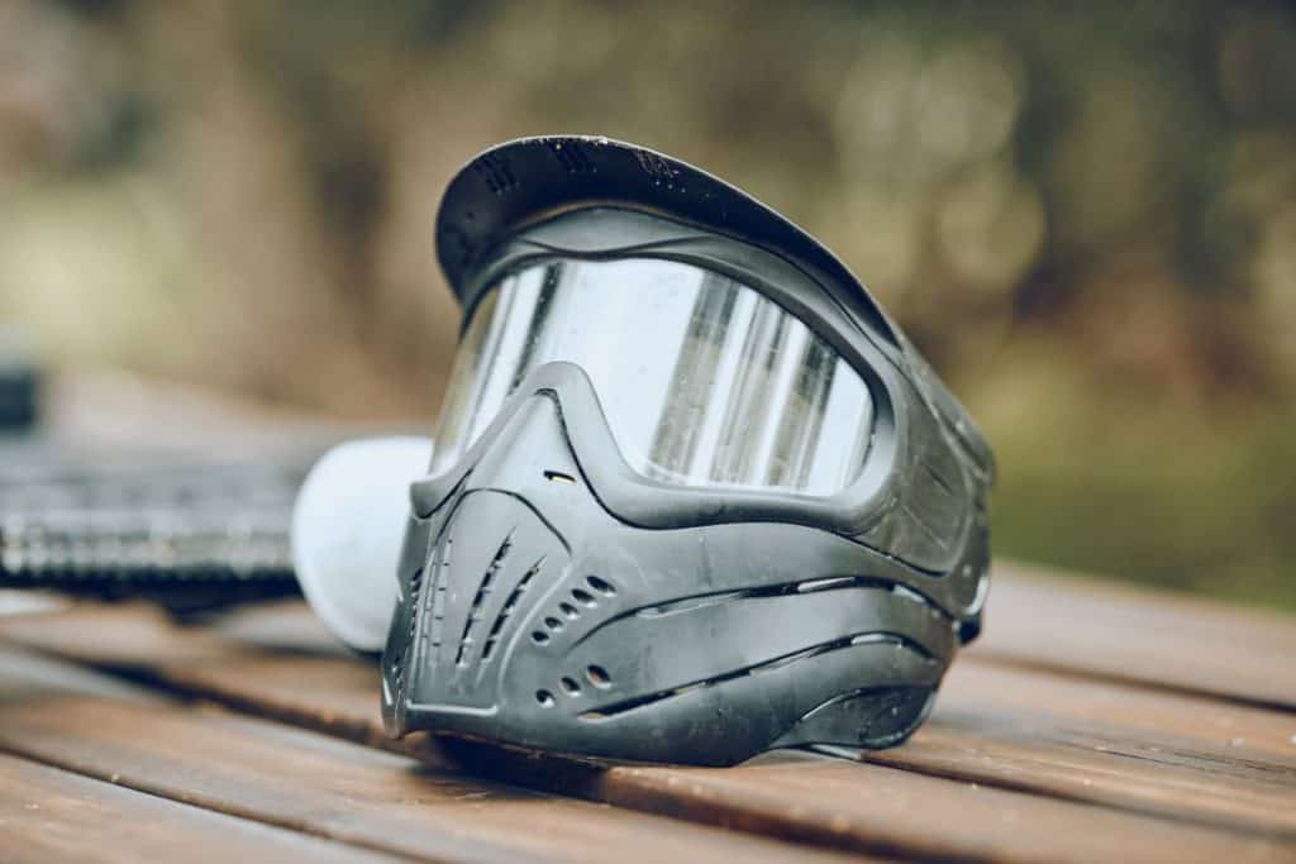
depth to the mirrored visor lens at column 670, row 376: 84.4 cm
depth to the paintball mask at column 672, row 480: 83.9 cm
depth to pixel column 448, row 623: 83.7 cm
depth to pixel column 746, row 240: 85.6 cm
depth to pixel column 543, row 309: 87.7 cm
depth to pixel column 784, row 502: 84.3 cm
